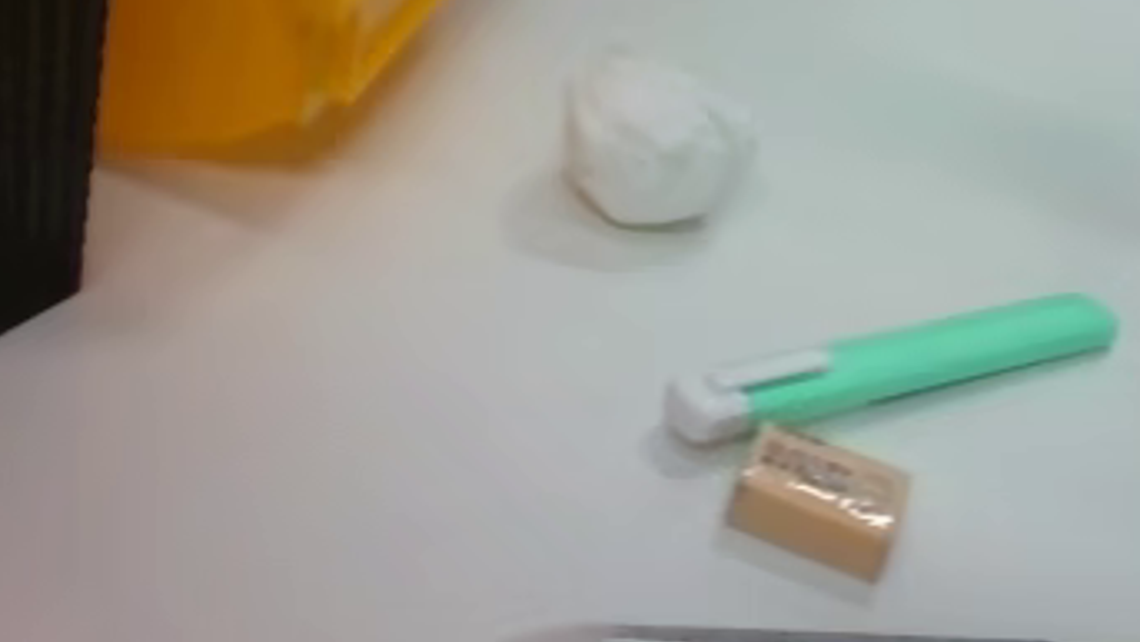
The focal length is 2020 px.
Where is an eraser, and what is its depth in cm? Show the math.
Position in the image: (825, 503)
Edges: (742, 474), (896, 529)
Size in pixels = √((896 - 742)² + (529 - 474)²) = 164 px
True size ≈ 3.1 cm
Distance from the camera = focal length · true size / size in pixels = 2020 · 3.1 / 164 = 38.2 cm
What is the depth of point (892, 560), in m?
0.396
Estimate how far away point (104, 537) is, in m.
0.349
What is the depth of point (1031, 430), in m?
0.444
